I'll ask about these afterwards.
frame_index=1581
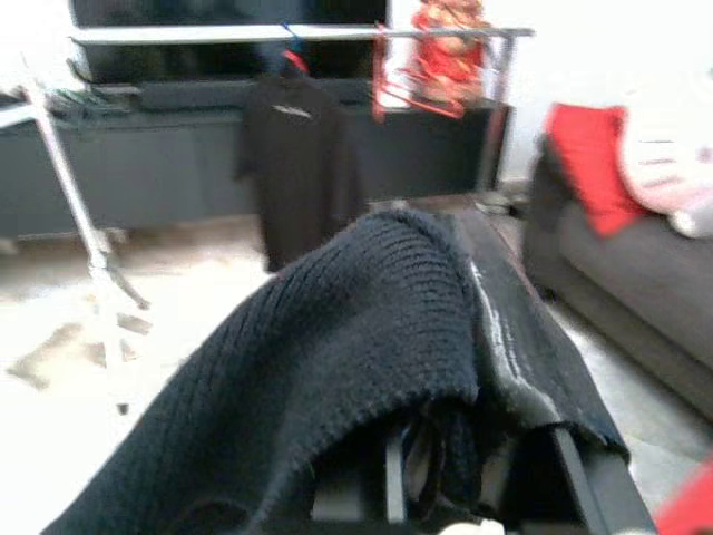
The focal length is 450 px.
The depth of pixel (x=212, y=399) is 0.065 meters.
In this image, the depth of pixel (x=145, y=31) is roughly 0.903 meters.
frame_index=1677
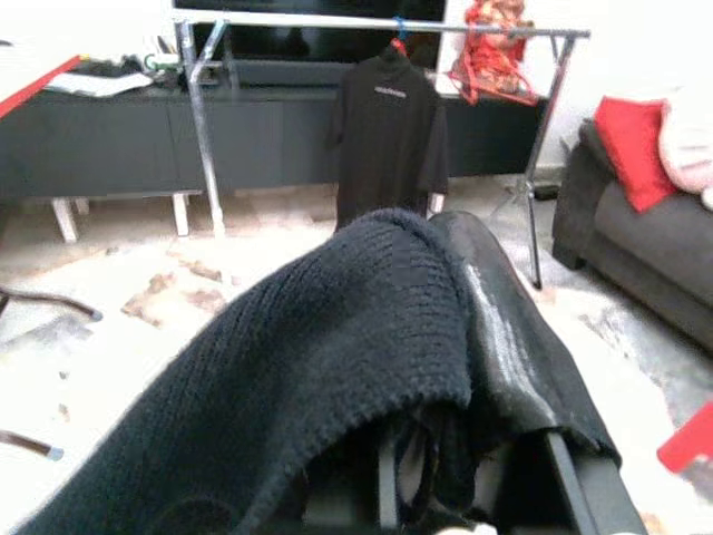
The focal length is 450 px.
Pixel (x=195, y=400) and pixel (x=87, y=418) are 1.094 meters apart.
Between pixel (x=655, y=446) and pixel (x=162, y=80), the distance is 1.656 meters.
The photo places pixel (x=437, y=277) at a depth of 0.060 meters.
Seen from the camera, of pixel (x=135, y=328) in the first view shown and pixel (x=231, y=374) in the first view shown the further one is pixel (x=135, y=328) in the first view shown.
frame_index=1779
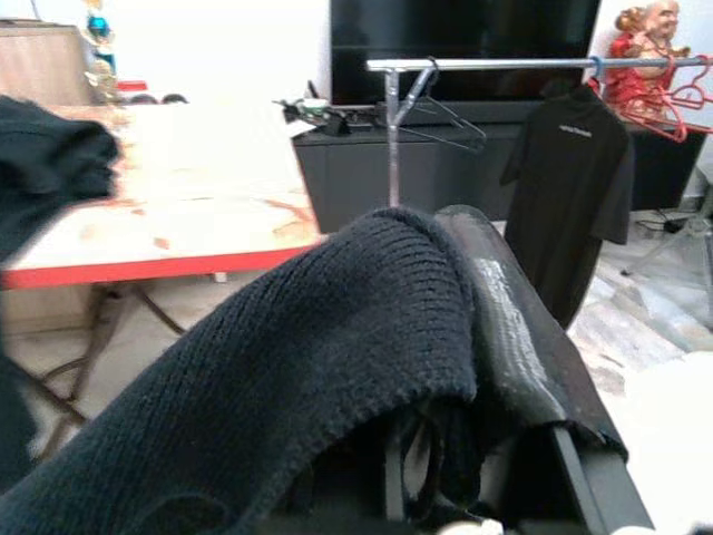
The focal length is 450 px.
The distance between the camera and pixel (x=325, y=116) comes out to 1.439 meters.
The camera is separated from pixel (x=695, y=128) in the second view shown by 1.207 meters.
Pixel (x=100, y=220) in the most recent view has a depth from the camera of 0.444 meters.
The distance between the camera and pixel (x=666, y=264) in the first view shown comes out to 0.977 meters.
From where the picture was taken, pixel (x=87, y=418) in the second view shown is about 0.955 meters away.
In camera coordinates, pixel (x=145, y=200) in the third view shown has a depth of 0.487 meters.
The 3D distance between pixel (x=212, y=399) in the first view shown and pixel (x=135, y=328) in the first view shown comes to 1.339 meters.
